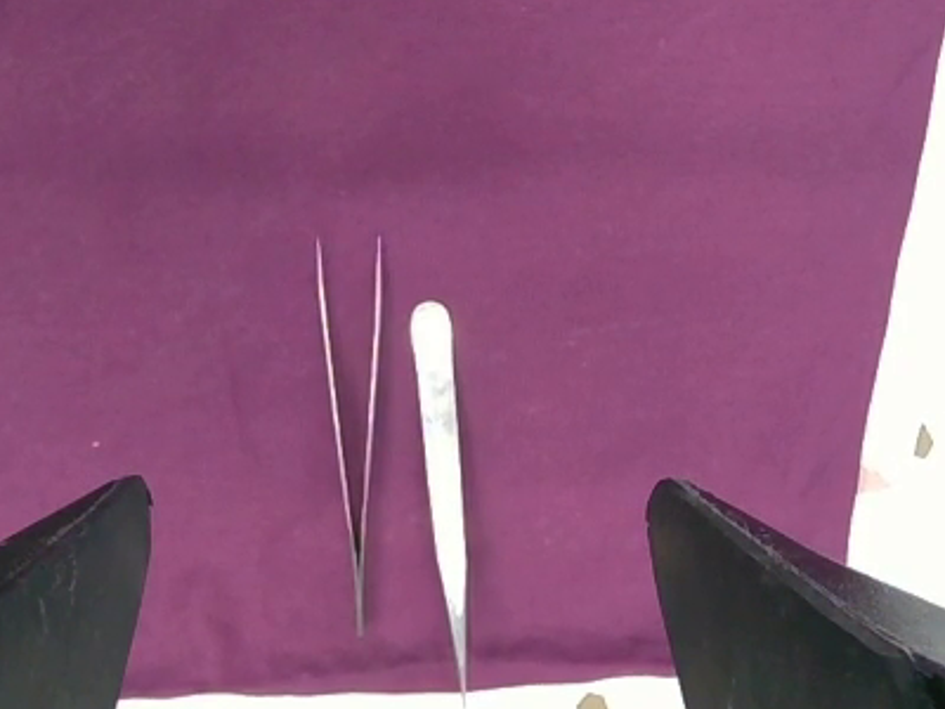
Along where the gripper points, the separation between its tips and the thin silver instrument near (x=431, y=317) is 9.5 cm.
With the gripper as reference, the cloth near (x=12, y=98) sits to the left.
